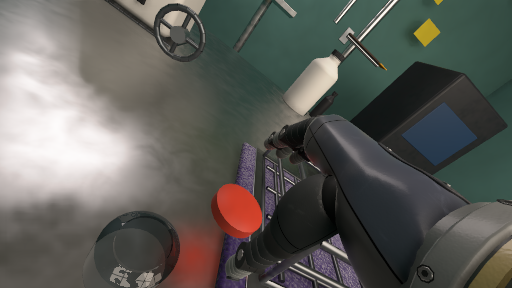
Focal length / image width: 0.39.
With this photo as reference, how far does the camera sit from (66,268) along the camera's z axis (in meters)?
0.187

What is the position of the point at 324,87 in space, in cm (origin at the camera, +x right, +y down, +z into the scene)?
(37.5, -30.9, 114.7)

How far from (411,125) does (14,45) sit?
158.1 cm

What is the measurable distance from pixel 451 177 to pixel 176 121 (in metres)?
2.773

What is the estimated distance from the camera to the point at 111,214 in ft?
0.788

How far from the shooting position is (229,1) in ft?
6.397

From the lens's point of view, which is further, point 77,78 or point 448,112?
point 448,112

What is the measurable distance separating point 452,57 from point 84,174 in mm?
3007

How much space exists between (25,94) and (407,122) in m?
1.527

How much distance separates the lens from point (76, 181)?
0.793ft

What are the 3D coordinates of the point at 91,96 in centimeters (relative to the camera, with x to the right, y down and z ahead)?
(-27.0, -7.8, 34.5)

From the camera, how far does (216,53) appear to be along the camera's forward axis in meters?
1.042

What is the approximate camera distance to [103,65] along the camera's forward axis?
42.0 cm

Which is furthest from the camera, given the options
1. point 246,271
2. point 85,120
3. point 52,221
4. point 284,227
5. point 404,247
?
point 85,120

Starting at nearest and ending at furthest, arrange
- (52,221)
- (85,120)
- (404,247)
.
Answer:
(404,247)
(52,221)
(85,120)

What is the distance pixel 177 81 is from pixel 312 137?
53.8 centimetres

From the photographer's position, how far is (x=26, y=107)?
0.265m

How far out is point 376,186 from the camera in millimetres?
74

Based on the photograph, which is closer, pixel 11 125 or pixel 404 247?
pixel 404 247

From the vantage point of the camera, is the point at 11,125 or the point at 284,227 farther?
the point at 11,125

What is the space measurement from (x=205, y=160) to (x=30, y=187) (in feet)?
0.782

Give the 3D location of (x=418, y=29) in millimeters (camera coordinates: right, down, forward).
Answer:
(1455, -1025, 1877)

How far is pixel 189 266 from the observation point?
0.254 metres
